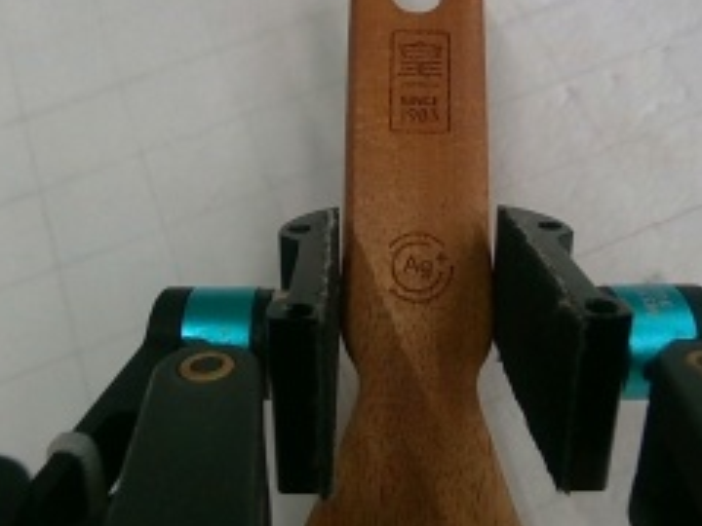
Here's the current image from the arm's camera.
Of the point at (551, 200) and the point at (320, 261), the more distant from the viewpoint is the point at (551, 200).
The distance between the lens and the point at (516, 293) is 0.087 metres.
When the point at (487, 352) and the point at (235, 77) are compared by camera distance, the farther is the point at (235, 77).
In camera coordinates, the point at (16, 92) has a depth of 0.149 metres.
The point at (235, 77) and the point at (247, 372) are 0.100 metres apart.
